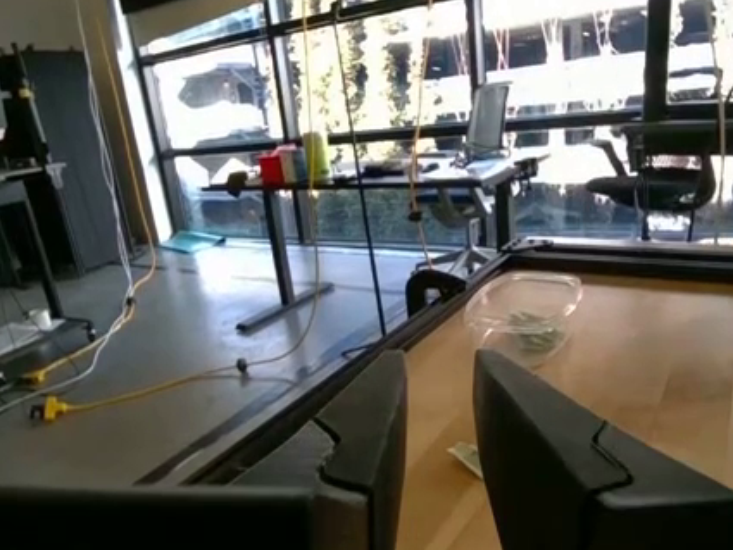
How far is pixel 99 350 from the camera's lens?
9.214 feet

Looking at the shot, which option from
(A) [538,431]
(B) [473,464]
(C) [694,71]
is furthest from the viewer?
(C) [694,71]

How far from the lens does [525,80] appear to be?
2994 millimetres

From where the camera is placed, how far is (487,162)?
244.4 cm

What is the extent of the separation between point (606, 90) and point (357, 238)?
67.93 inches

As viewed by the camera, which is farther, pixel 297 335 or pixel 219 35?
pixel 219 35

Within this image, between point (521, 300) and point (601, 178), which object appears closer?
point (521, 300)

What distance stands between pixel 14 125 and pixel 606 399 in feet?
10.222

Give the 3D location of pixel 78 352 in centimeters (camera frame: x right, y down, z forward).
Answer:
(-144.2, 38.9, 279.4)

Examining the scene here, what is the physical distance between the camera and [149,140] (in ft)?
14.629

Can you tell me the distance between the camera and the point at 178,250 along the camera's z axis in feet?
14.909

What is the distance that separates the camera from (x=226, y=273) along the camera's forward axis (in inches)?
153.22

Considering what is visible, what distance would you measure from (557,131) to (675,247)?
2410mm

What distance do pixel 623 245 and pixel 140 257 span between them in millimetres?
4139

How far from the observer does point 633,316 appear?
1.968 feet

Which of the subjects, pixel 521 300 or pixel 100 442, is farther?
pixel 100 442

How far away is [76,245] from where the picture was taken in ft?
12.392

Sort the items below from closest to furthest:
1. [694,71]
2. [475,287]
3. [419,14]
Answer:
[475,287]
[694,71]
[419,14]

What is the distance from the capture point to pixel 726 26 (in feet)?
8.001

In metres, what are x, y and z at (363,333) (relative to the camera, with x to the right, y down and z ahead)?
(-0.016, 0.280, 2.665)

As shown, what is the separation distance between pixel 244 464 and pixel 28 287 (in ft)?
12.631

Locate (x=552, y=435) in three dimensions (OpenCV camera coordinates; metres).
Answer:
(0.023, 0.020, 0.068)

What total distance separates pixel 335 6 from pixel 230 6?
35.39 inches
